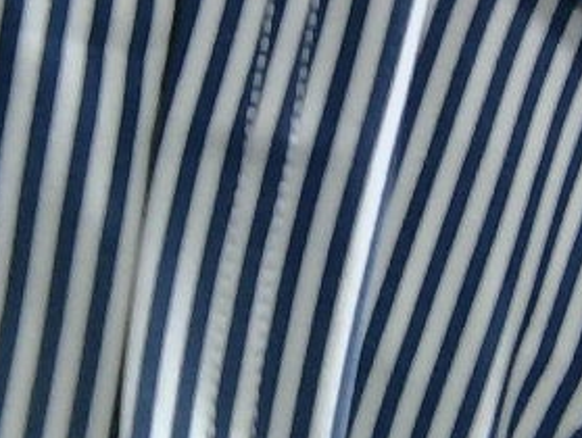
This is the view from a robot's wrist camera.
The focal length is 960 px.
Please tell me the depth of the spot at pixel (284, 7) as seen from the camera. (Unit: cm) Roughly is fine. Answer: 14
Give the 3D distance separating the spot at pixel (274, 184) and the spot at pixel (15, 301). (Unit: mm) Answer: 41
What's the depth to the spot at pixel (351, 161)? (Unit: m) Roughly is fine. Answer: 0.14
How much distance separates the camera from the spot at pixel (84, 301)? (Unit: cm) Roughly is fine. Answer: 14
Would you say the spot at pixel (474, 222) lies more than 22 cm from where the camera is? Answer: No
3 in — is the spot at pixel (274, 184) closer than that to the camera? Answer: No
